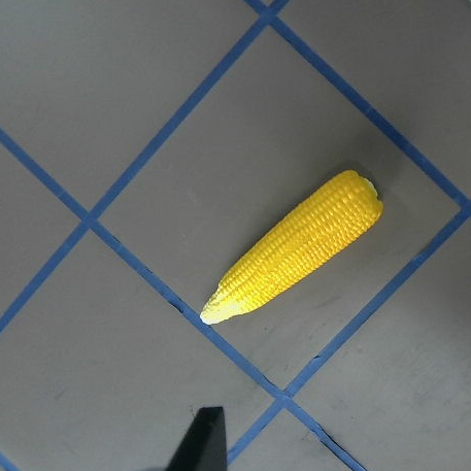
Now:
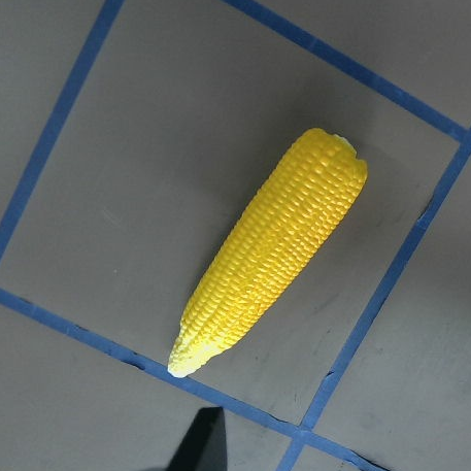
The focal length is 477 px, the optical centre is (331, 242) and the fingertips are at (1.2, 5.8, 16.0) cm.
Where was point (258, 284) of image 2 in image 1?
[280, 270]
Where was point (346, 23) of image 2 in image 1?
[396, 101]
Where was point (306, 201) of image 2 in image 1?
[330, 220]
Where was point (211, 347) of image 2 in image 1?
[235, 307]
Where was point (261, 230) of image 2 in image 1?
[293, 232]
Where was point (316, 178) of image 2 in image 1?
[342, 205]
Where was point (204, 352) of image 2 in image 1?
[229, 310]
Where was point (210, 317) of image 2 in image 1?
[241, 285]
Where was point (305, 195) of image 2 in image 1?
[331, 215]
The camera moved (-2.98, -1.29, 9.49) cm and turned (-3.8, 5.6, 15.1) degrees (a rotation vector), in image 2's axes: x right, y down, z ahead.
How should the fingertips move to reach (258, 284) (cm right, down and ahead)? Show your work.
In image 1: (280, 270)
Lens distortion: small
Corrected for the turn = (280, 270) rotated by (3.8, -5.6, -15.1) degrees = (238, 257)
Parallax in y = 257 − 284 = -27 px
Pixels from centre = 257 − 242 = 15 px
Depth = (focal length × move down − pixels from centre × move ahead) / parallax = (477 × (-1.29) − 15 × 9.49) / (-27) = (-615.33 − 142.35) / (-27) = -757.68 / (-27) = 28.1 cm
Right of the camera = (x − centre x) × depth / focal length = (258 − 331) × 28.1 / 477 = -4.3 cm
Down from the camera = (y − centre y) × depth / focal length = (284 − 242) × 28.1 / 477 = 2.5 cm
Offset = (right, down, depth) − fingertips = (-4.3, 2.5, 28.1) − (1.2, 5.8, 16.0) = (-5.5, -3.3, 12.1) cm
If I closed now, would that point be between the fingertips? no
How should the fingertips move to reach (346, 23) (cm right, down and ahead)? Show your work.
In image 1: (396, 101)
Lens distortion: small
Corrected for the turn = (396, 101) rotated by (3.8, -5.6, -15.1) degrees = (307, 61)
Parallax in x = 307 − 346 = -39 px
Pixels from centre = 307 − 331 = -24 px
Depth = (focal length × move right − pixels from centre × move ahead) / parallax = (477 × (-2.98) − (-24) × 9.49) / (-39) = (-1421.46 − (-227.76)) / (-39) = -1193.7 / (-39) = 30.6 cm
Right of the camera = (x − centre x) × depth / focal length = (346 − 331) × 30.6 / 477 = 1.0 cm
Down from the camera = (y − centre y) × depth / focal length = (23 − 242) × 30.6 / 477 = -14.0 cm
Offset = (right, down, depth) − fingertips = (1.0, -14.0, 30.6) − (1.2, 5.8, 16.0) = (-0.2, -19.8, 14.6) cm
If I closed now, would that point be between the fingertips? no
